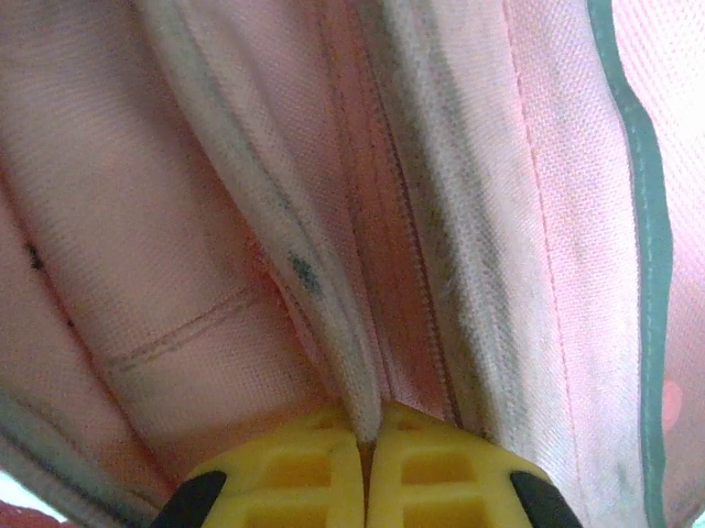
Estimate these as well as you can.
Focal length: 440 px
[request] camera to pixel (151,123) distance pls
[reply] 7.8 centimeters
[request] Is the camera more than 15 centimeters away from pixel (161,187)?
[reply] no
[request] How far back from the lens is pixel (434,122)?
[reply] 6.4 centimeters
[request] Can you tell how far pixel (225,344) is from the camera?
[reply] 8.6 centimeters
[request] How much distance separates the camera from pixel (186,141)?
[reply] 7.9 centimeters
